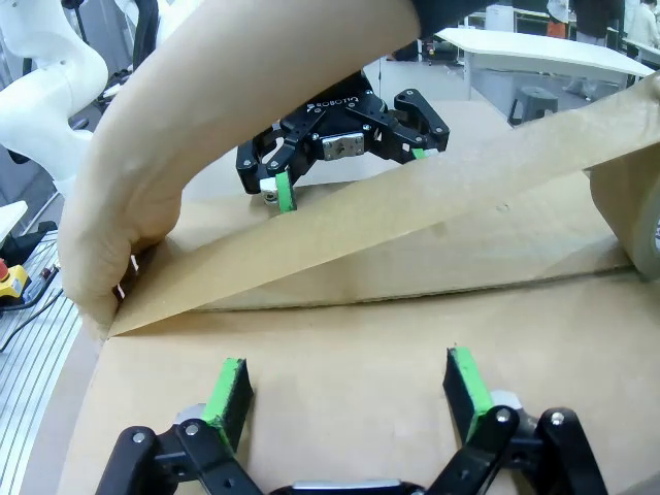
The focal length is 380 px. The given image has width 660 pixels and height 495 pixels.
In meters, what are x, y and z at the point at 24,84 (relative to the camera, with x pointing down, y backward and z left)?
(-0.215, -0.316, 0.368)

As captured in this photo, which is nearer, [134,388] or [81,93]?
[134,388]

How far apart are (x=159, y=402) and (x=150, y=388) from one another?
0.036ft

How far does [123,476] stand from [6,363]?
49.2 cm

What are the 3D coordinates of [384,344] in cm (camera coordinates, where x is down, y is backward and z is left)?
(3.6, -15.3, -2.5)

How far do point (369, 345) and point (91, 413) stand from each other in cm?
13.2

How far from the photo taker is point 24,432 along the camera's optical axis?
0.282m

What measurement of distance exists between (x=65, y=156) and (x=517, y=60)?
139.4 centimetres

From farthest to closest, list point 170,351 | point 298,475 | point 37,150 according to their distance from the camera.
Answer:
point 37,150 > point 170,351 > point 298,475

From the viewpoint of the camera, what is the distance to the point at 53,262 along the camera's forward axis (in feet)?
1.701

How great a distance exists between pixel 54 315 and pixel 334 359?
18.30 inches

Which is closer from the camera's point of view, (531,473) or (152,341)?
(531,473)

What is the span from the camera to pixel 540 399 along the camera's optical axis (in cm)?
12.0

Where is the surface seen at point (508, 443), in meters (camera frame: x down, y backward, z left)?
(0.048, -0.081, -0.048)

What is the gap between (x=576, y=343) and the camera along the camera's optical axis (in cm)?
13.6

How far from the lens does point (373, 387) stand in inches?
5.45

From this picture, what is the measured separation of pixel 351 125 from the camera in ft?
0.846

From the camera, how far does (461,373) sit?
0.363ft

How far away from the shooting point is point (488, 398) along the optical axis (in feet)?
0.318

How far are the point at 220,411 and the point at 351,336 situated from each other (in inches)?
2.84

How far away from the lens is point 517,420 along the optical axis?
8.5 cm

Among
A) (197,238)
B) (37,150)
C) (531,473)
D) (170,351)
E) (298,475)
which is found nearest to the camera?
(531,473)

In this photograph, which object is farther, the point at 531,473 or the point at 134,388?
the point at 134,388
